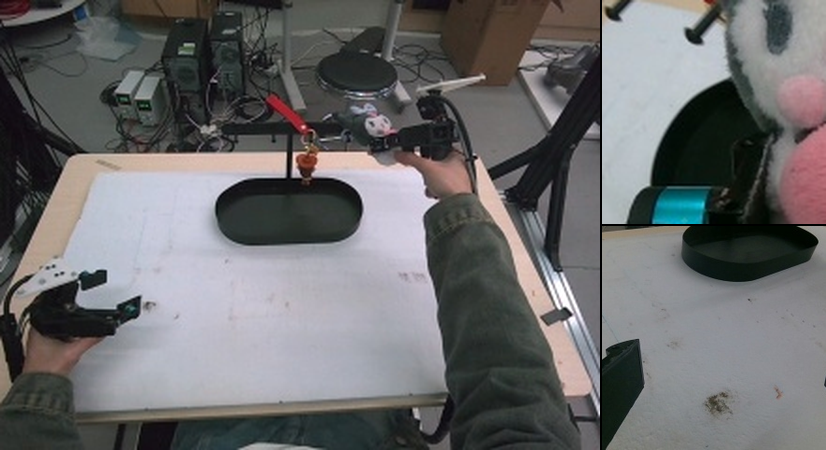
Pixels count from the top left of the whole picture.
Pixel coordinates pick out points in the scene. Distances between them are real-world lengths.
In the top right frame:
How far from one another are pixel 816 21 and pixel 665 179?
0.35 meters

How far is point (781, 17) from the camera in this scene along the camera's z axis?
0.287ft

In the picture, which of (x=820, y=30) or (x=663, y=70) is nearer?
(x=820, y=30)

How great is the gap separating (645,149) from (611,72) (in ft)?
0.49

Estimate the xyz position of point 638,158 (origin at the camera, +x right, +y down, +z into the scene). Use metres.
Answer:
(-0.071, 0.046, 0.476)

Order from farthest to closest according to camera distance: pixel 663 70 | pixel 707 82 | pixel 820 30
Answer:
pixel 663 70
pixel 707 82
pixel 820 30

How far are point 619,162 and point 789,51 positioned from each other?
1.382ft

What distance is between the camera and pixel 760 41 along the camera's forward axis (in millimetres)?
91

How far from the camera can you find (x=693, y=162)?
1.397 ft

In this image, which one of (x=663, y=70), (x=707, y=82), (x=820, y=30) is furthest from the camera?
(x=663, y=70)

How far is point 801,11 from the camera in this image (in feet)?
0.28

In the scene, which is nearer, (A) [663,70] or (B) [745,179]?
(B) [745,179]

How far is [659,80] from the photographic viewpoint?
52.7cm

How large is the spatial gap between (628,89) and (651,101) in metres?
0.05

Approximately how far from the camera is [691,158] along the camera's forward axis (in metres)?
0.43

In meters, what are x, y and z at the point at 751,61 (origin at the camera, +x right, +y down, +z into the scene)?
(0.008, -0.010, 0.094)

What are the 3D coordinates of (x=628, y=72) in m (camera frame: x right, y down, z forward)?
(-0.094, -0.045, 0.571)

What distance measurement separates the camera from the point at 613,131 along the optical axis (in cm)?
52.5

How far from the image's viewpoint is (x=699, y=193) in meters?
0.09

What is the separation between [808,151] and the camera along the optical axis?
7.4 cm

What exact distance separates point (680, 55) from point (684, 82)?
0.04 m
